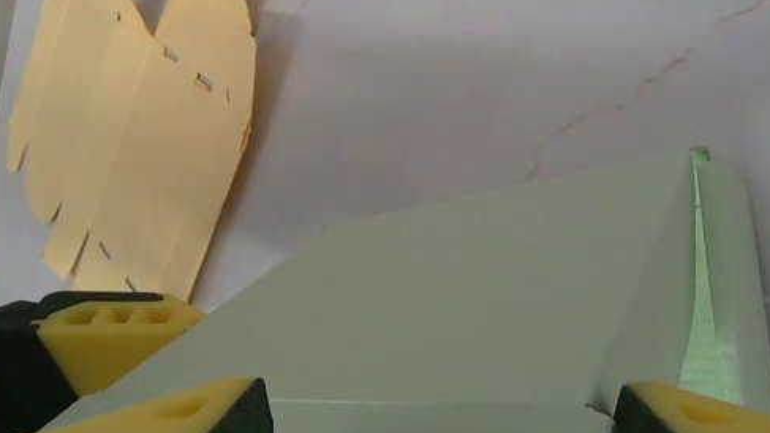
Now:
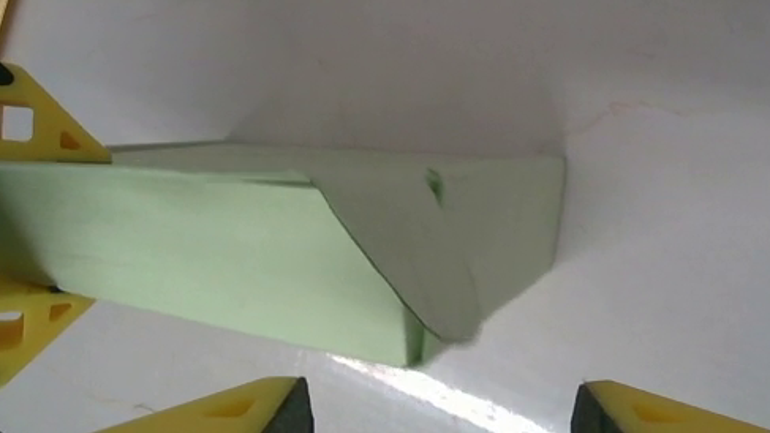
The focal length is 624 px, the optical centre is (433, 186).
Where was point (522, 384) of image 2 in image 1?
out of view
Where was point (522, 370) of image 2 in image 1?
out of view
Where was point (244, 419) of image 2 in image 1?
on the gripper
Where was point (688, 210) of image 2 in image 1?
out of view
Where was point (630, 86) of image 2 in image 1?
out of view
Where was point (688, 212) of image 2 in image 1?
out of view
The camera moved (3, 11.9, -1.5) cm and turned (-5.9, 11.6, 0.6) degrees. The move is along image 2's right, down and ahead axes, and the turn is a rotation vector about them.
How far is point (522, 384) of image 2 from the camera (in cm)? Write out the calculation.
Same point in image 1: out of view, so can't triangulate
Depth ≈ 22.2 cm
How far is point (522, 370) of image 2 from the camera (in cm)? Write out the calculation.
Same point in image 1: out of view, so can't triangulate
Depth ≈ 22.2 cm
